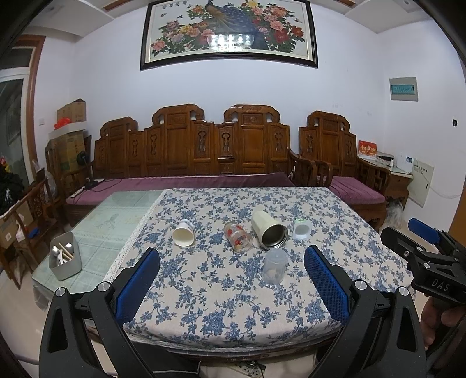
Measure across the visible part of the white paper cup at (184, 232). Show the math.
Real size ≈ 7.2 cm
Opposite edges: (172, 235), (194, 231)
Apparent size = √((194 − 172)² + (235 − 231)²) = 22 px
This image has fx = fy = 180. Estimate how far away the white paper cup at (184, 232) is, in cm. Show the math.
Distance = focal length × real size ÷ apparent size = 180 × 7.2 ÷ 22 = 58.9 cm
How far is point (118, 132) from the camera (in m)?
1.53
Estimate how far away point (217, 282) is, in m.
0.42
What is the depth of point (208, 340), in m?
0.28
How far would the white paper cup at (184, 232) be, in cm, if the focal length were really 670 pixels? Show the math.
Distance = focal length × real size ÷ apparent size = 670 × 7.2 ÷ 22 = 219.3 cm
